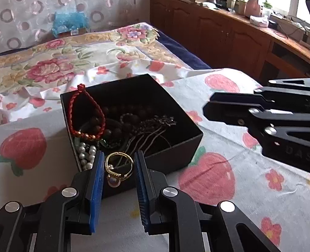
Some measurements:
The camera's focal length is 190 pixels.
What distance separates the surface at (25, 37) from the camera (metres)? 1.414 metres
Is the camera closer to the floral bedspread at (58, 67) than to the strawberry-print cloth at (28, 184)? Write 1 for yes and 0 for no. 0
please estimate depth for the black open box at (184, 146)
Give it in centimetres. 18.6 centimetres
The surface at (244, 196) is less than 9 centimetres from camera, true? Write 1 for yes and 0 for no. 0
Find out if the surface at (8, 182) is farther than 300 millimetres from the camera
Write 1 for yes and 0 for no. 0
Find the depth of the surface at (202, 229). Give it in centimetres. 7.5 centimetres
